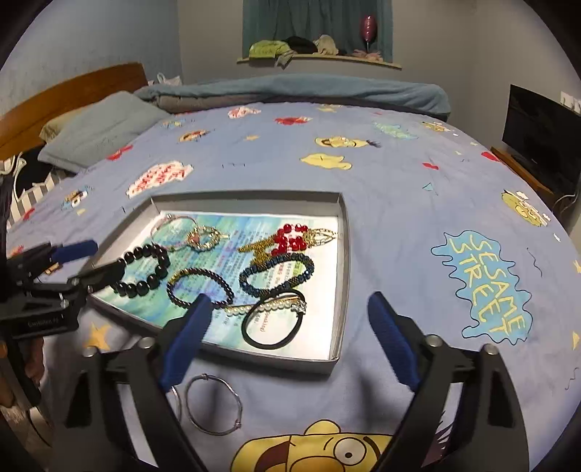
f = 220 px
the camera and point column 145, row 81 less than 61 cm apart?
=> No.
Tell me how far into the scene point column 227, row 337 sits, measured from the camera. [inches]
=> Around 6.4 in.
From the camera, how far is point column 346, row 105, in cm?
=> Around 93.8 cm.
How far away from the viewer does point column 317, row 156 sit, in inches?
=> Around 16.8 in.
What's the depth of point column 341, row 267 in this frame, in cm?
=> Around 19.4 cm.
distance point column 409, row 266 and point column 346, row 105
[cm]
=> Around 101.9 cm.
